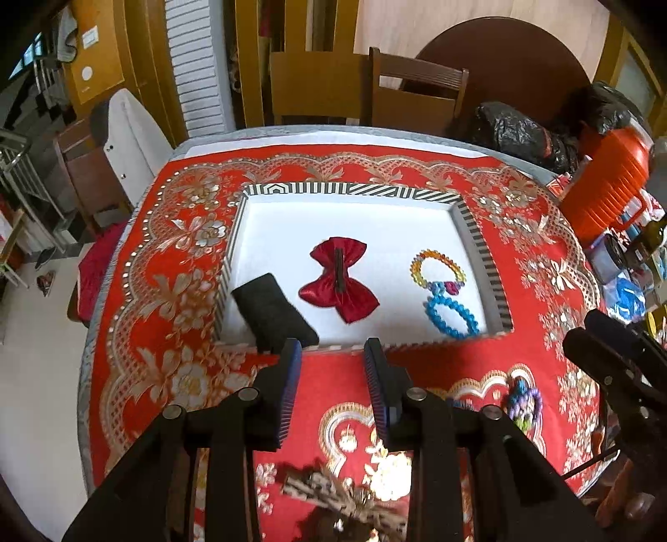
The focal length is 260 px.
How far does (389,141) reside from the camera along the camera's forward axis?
1.621 ft

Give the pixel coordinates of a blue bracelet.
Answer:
(452,317)

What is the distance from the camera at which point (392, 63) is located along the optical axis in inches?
24.24

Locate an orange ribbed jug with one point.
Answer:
[609,184]

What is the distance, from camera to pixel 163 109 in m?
0.699

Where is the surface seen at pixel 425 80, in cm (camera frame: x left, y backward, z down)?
(-32.7, -66.9, -71.4)

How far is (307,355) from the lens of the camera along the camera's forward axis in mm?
255

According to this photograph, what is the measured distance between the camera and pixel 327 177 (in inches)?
16.00

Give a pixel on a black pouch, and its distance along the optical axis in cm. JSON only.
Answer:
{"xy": [273, 311], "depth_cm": 23.4}

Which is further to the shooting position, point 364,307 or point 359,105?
point 359,105

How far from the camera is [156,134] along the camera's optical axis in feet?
2.049

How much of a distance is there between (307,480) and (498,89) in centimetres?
130.5

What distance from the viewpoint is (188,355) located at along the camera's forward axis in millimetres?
242

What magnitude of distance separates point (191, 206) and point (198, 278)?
0.147 meters

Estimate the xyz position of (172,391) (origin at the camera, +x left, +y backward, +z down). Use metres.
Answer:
(0.175, -0.218, 0.120)

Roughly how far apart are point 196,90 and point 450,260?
1084 millimetres

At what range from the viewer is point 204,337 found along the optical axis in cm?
25.4

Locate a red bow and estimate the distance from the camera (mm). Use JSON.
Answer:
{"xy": [339, 284], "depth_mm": 279}

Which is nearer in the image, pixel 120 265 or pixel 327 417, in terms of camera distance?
pixel 327 417

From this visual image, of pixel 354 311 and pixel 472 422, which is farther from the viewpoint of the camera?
pixel 354 311

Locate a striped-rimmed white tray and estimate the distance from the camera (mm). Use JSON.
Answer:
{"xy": [354, 190], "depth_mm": 351}

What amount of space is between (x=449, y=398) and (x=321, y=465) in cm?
15.0

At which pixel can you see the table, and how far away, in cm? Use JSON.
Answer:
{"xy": [438, 367], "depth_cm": 25.4}
